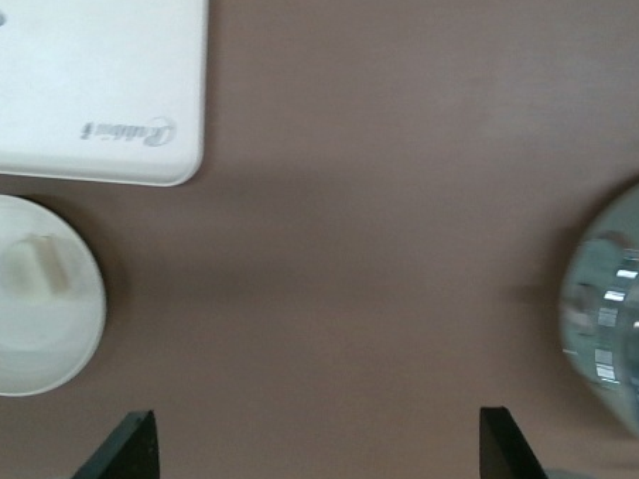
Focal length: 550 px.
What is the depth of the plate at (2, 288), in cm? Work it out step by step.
Physical size: about 19.6 cm
Edge pixels: (2, 195), (2, 394)
Size in the image = 394 - 195 = 199 px
Distance = focal length * physical size / size in the image = 550 * 19.6 / 199 = 54.2 cm
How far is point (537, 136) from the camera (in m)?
0.486
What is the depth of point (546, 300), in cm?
51.0
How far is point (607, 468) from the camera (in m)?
0.533
